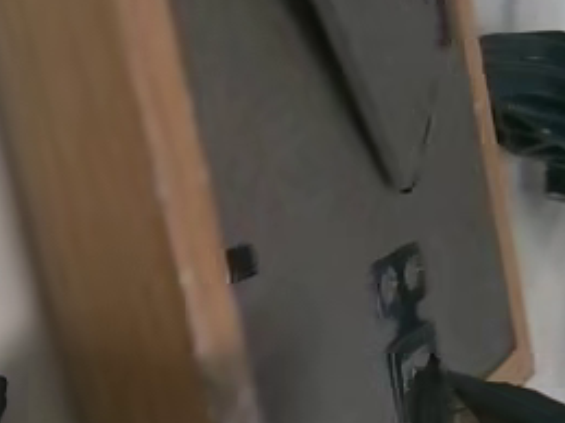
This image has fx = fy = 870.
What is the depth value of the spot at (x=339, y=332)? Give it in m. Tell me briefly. 0.127 metres, roughly.
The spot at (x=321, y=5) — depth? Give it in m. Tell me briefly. 0.131 metres or so.
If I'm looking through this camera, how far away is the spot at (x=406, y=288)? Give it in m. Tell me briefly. Depth: 0.152 metres.
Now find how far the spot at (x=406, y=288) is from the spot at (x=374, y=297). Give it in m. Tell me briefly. Approximately 0.013 metres.
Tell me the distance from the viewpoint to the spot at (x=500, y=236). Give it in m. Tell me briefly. Around 0.198 metres.
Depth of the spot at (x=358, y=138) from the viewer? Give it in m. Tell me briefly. Roughly 0.142 metres.
